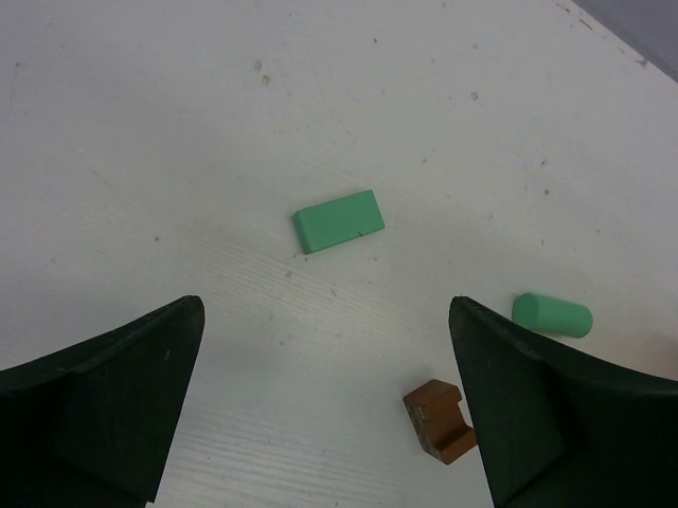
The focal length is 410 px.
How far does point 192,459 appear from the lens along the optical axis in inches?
9.73

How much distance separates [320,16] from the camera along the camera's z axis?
1.021 feet

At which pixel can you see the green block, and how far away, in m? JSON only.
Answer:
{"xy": [339, 221], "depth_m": 0.282}

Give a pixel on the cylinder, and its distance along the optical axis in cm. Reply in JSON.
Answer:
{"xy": [552, 316], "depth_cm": 32.6}

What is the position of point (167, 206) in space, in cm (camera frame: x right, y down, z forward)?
(-11.1, -3.2, 25.8)

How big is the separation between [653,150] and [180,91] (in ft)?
1.548

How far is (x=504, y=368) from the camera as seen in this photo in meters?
0.099

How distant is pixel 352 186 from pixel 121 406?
23.3cm

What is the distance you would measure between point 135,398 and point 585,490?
10.0 cm

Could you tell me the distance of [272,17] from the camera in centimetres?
29.7

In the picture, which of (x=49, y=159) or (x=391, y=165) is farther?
(x=391, y=165)

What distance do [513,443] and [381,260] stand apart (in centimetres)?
21.6

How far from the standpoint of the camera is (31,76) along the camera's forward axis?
23.9cm

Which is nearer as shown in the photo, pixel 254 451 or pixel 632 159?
pixel 254 451

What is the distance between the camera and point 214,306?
26.1cm

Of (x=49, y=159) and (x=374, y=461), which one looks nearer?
(x=49, y=159)

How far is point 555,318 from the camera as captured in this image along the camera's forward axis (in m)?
0.327

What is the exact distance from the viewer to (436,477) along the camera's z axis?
0.308m

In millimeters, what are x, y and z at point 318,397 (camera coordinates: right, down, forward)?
(-19, 95, 279)
